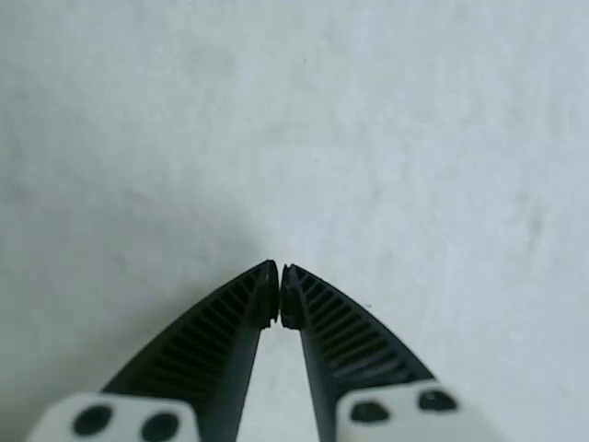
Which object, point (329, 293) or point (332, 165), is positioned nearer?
point (329, 293)

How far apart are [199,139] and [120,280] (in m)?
0.06

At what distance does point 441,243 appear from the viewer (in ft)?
0.56

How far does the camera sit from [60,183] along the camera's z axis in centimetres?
13.5

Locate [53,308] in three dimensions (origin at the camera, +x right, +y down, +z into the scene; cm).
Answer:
(-8.3, 2.9, 13.7)

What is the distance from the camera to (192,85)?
0.14 meters

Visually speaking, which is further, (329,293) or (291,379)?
(291,379)

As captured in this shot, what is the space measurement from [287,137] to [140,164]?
0.05 m

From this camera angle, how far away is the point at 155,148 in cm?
14.2

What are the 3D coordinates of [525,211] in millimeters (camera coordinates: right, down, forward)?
(96, -4, 181)

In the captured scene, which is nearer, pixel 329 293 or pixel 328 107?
pixel 329 293

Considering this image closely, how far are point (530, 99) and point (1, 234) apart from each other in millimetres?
205

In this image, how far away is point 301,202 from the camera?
0.16 m

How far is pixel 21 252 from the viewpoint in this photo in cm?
13.4

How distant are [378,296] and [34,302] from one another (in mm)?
122

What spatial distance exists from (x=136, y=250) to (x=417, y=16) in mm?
137

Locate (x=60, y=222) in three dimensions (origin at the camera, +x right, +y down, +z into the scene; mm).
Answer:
(-80, 0, 136)

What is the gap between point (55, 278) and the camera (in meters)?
0.14

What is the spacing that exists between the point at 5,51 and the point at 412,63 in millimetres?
140

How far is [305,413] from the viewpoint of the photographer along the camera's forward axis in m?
0.16

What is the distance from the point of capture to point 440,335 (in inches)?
6.88
